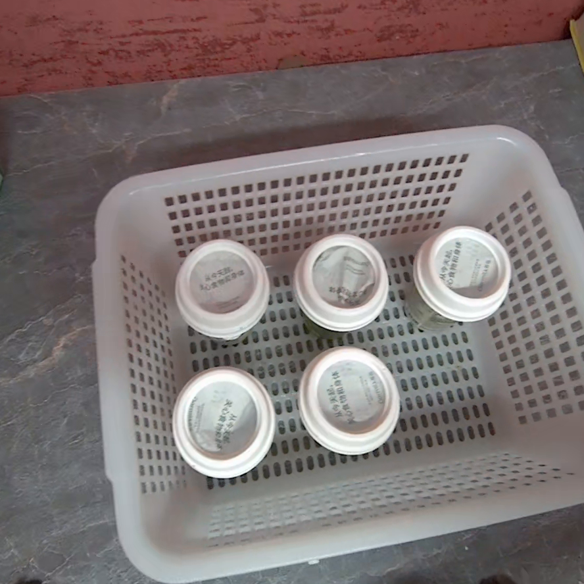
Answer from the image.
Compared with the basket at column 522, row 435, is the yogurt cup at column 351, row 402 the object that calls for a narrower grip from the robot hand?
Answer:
yes
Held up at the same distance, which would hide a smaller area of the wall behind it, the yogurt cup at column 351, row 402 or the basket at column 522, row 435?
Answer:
the yogurt cup
